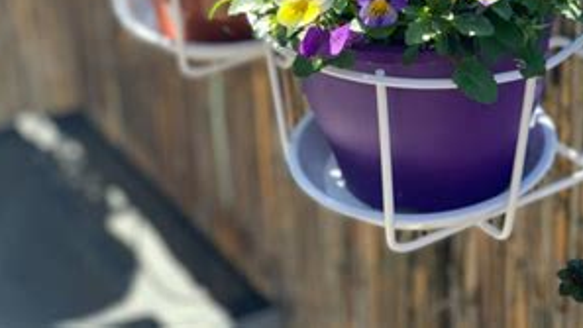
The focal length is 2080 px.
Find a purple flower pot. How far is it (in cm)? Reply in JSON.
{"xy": [419, 134], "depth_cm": 118.3}
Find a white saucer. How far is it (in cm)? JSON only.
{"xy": [344, 203], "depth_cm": 123.8}
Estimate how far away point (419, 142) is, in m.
1.19
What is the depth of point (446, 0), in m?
1.12
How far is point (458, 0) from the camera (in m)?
1.12
